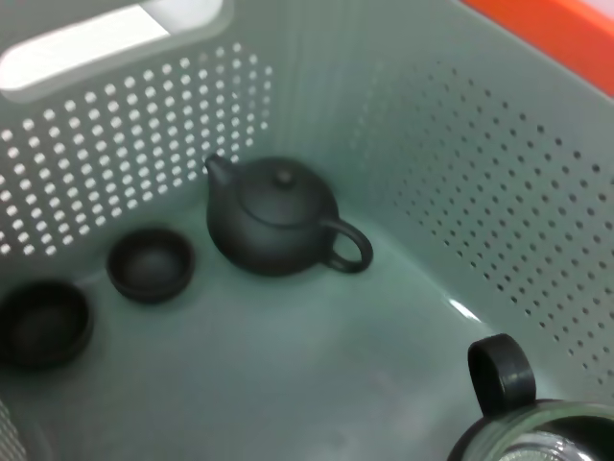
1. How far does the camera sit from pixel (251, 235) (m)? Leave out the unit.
0.332
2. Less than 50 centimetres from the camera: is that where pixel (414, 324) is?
yes
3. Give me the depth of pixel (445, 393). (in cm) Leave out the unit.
33.5
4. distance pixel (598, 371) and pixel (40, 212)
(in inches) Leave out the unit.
12.0
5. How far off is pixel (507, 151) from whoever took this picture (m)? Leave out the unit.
0.291
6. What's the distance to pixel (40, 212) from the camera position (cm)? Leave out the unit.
29.6
